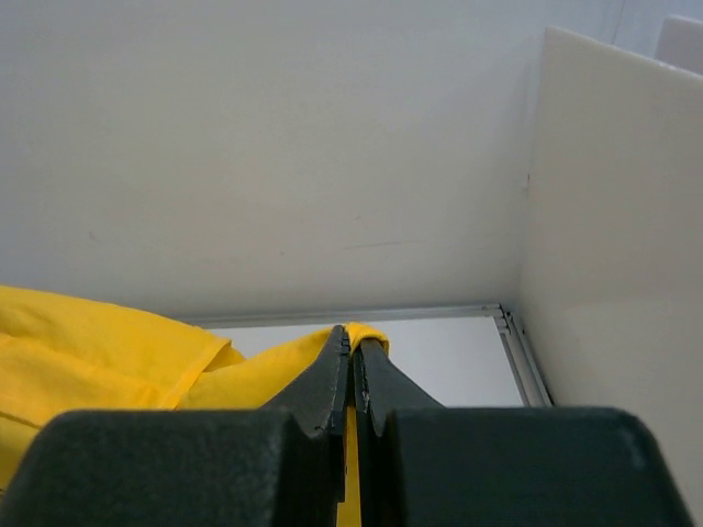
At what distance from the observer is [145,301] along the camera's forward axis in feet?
3.224

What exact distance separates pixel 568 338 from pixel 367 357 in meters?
0.693

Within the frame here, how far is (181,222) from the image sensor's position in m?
0.864

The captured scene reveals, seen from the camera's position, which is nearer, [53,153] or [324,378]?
[324,378]

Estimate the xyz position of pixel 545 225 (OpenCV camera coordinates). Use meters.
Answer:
(0.331, -0.072, 0.755)

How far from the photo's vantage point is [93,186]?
819mm

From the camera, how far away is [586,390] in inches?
25.75

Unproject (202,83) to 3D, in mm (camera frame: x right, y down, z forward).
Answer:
(-256, -303, 712)

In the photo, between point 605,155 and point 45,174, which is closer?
point 605,155

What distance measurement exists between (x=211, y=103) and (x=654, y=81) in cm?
63.0

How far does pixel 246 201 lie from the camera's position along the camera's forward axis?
83.6 cm

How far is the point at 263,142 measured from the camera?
76.9 cm

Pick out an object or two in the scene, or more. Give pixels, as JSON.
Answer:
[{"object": "pillowcase", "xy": [99, 351]}]

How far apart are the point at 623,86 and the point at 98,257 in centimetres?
97.5

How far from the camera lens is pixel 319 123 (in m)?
0.748

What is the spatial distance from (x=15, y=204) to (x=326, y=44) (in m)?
0.687

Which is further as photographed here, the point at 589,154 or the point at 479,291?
the point at 479,291

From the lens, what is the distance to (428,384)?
784 mm
